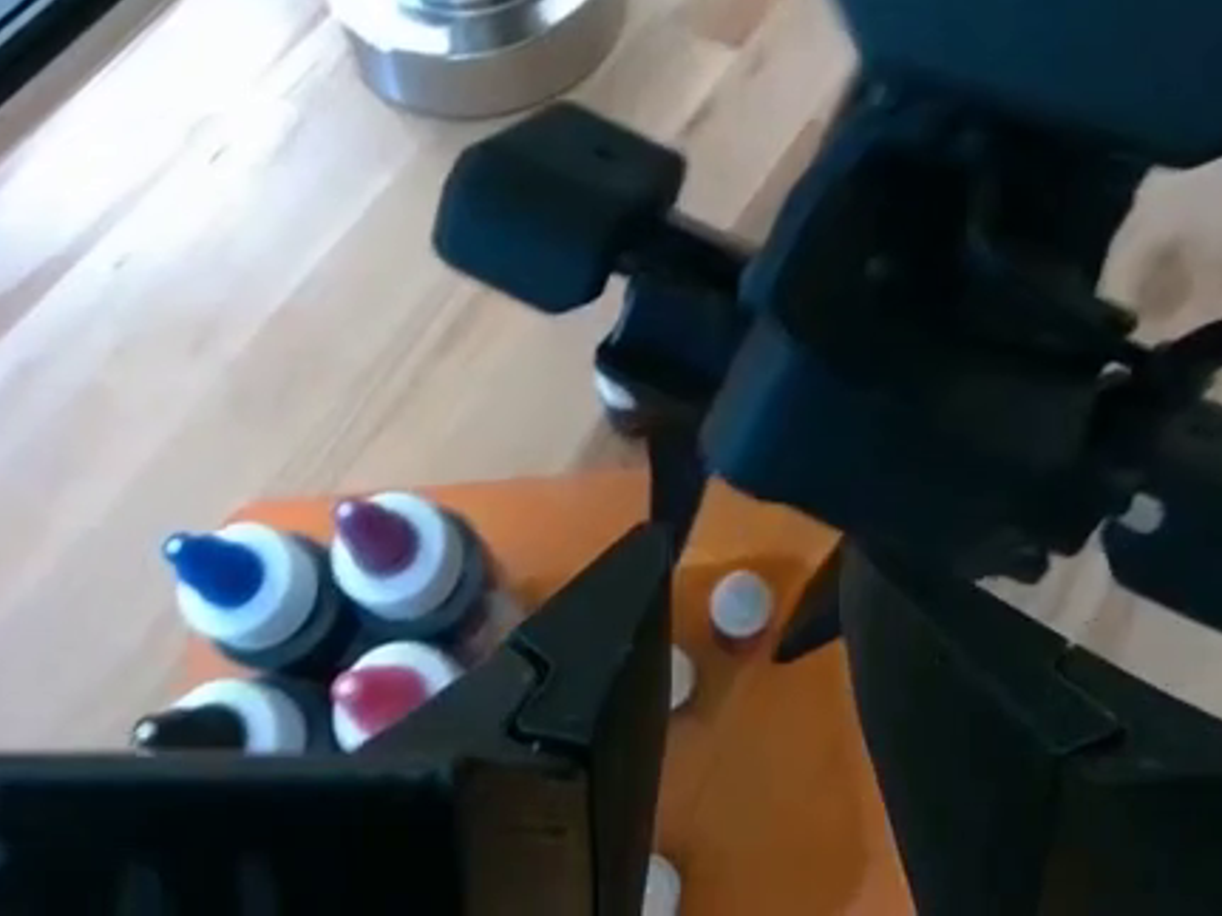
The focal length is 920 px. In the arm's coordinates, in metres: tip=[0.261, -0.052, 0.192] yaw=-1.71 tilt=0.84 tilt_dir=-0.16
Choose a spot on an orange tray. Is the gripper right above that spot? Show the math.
Orange tray: pixel (772, 826)
Spot straight below the gripper: (710, 778)
Offset right in the image: about 0.018 m
Offset up in the image: about -0.014 m
Image right, in the arm's axes = (cos(yaw), sin(yaw)) = (cos(-1.71), sin(-1.71)) = (-0.139, -0.990)
Image up, in the arm's axes = (-sin(yaw), cos(yaw)) = (0.990, -0.139)
Move = offset right * image right + offset up * image up = 0.018 * (-0.139, -0.990) + (-0.014) * (0.990, -0.139) = (-0.016, -0.016) m
New position = tip + move = (0.261, -0.052) + (-0.016, -0.016) = (0.245, -0.068) m
Length of the move = sqrt((-0.016)^2 + (-0.016)^2) = 0.023 m
Lined up (within 0.02 m)? 0.023 >= 0.02, so no
